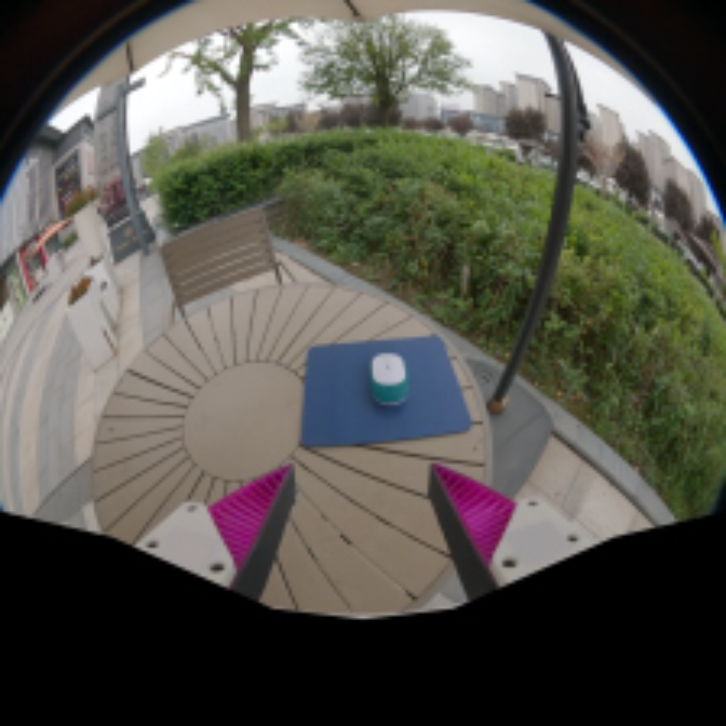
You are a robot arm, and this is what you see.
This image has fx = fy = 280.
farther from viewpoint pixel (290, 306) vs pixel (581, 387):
pixel (581, 387)
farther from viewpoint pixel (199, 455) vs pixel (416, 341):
pixel (416, 341)
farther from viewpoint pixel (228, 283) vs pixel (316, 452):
pixel (228, 283)
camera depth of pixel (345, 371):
48.8 cm
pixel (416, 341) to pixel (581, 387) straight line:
104.2 cm
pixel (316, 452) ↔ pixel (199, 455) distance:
19.4 cm
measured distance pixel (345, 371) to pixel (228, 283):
82.4 cm
